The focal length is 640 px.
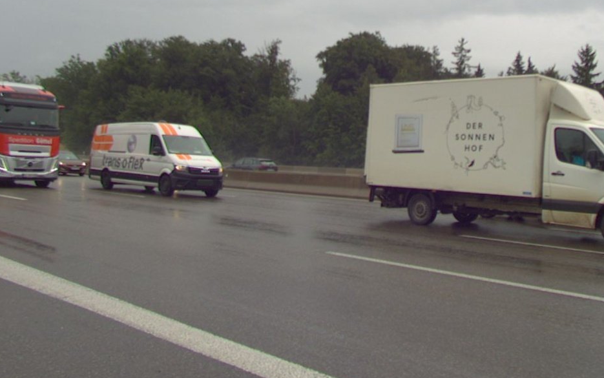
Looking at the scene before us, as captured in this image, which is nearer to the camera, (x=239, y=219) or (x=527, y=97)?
(x=527, y=97)

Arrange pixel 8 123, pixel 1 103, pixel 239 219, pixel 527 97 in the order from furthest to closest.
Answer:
1. pixel 8 123
2. pixel 1 103
3. pixel 239 219
4. pixel 527 97

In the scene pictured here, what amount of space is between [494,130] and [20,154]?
59.5 feet

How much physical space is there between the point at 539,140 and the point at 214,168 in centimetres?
1297

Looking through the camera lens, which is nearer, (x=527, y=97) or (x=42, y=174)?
(x=527, y=97)

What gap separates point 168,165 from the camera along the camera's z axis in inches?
861

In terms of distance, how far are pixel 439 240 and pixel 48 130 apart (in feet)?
54.6

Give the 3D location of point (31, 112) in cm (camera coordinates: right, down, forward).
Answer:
(-1074, -297, 2591)

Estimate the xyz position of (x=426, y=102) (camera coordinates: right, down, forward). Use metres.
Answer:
(2.72, -1.84, 13.88)

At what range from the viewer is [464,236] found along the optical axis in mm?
11977

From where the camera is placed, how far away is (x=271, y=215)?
15.9m

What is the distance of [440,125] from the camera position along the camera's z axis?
13608 mm

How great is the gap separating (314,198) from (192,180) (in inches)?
218

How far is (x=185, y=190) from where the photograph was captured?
2177 centimetres

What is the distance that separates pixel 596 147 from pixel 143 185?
15.9m

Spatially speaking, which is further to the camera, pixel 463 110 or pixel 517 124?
pixel 463 110

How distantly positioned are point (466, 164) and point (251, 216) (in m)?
5.22

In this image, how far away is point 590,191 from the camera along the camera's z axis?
449 inches

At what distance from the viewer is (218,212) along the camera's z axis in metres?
16.2

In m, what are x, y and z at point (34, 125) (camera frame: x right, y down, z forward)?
(-10.37, -2.45, 25.40)

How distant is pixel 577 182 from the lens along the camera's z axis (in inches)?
456

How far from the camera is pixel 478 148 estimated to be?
12926 mm

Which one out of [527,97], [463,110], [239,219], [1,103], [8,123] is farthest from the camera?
[8,123]
